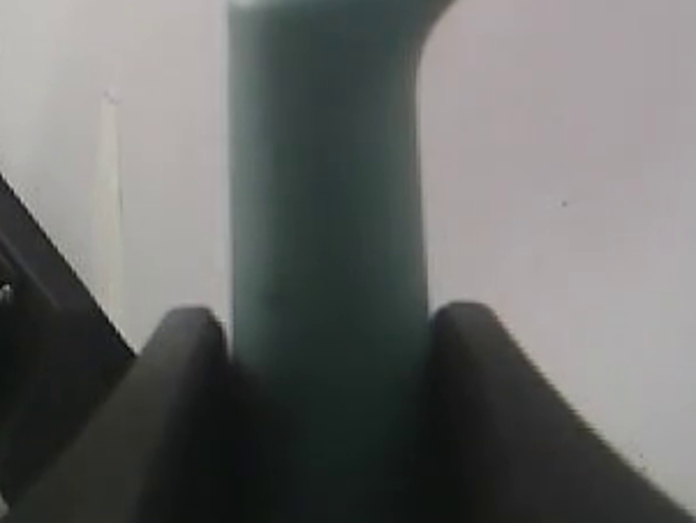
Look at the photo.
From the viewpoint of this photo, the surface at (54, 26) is 428 mm away.
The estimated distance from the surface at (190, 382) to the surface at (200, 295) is 279 mm.
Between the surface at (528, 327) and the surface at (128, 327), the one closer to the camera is the surface at (528, 327).
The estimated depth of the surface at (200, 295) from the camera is 375 mm.
